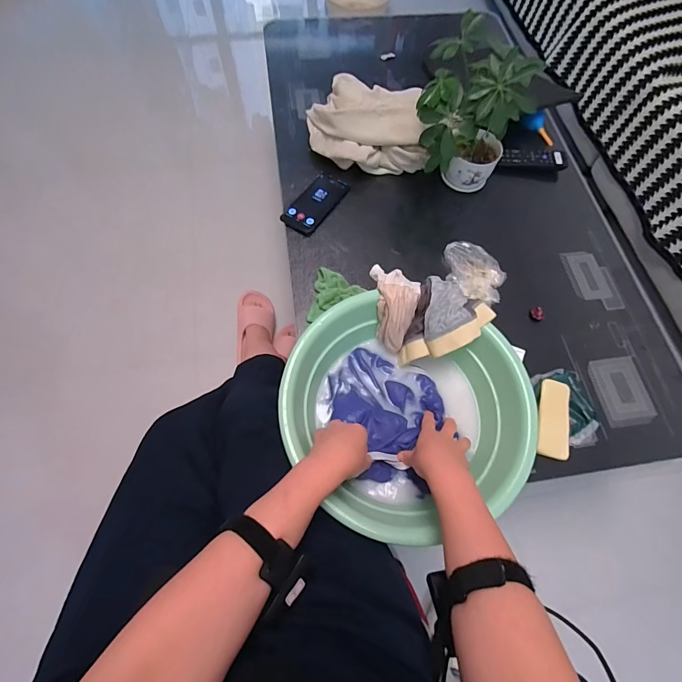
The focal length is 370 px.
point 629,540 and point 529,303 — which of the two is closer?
point 529,303

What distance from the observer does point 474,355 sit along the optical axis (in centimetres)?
58.7

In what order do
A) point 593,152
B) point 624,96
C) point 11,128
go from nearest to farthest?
1. point 624,96
2. point 593,152
3. point 11,128

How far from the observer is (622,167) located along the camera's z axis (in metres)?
1.178

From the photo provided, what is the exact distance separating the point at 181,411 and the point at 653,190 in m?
1.405

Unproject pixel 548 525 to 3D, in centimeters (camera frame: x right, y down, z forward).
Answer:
(75.2, 66.9, 133.7)

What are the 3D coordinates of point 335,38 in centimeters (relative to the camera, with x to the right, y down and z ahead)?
(-1.5, -82.1, 100.4)

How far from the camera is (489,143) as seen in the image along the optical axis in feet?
2.535

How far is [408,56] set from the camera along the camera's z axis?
983 mm

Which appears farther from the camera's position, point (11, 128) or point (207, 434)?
point (11, 128)

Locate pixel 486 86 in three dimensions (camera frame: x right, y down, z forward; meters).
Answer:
(0.224, -0.393, 0.570)

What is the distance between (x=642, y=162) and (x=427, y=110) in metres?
0.905

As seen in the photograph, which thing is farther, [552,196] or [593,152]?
[593,152]

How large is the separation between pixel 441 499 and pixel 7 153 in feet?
7.185

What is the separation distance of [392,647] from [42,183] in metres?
2.181

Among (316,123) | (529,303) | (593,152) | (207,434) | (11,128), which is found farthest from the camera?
(11,128)

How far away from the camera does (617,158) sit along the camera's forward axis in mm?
1190

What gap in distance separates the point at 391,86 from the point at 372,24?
287 mm

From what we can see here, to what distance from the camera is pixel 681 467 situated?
1.155 m

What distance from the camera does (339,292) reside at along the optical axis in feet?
2.235

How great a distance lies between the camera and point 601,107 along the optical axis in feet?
4.004

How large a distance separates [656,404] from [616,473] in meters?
0.790

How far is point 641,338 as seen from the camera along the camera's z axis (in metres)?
0.700
